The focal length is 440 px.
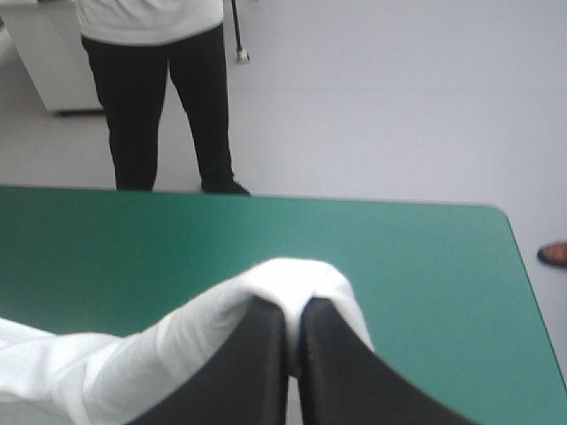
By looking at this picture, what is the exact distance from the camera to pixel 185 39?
3.687 ft

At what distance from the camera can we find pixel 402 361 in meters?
0.578

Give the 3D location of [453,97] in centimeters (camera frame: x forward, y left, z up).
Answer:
(208.3, -80.7, 44.6)

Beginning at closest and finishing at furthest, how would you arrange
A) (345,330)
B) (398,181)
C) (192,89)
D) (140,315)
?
1. (345,330)
2. (140,315)
3. (192,89)
4. (398,181)

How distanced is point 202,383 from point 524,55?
268.4cm

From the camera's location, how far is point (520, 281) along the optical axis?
0.661 meters

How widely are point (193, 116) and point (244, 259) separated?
0.767m

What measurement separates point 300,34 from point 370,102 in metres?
0.760

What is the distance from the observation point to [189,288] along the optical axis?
26.07 inches

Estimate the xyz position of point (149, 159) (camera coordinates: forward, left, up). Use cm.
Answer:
(134.3, 40.8, 9.9)

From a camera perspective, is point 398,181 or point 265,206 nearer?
point 265,206

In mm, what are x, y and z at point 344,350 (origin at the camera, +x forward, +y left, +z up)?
(81, -11, -29)

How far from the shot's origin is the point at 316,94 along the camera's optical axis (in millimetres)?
2145

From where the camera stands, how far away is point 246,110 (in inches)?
81.09

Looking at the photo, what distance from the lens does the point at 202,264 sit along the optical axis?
69.3 centimetres

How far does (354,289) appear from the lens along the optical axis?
654 mm

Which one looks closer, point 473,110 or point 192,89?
point 192,89

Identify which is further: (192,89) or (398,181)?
(398,181)

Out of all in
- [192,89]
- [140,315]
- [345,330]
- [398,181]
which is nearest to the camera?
[345,330]

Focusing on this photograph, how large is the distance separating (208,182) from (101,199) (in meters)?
0.785

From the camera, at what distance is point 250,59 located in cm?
239.4

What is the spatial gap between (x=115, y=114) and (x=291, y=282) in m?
1.188

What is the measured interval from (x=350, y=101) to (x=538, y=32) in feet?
4.068
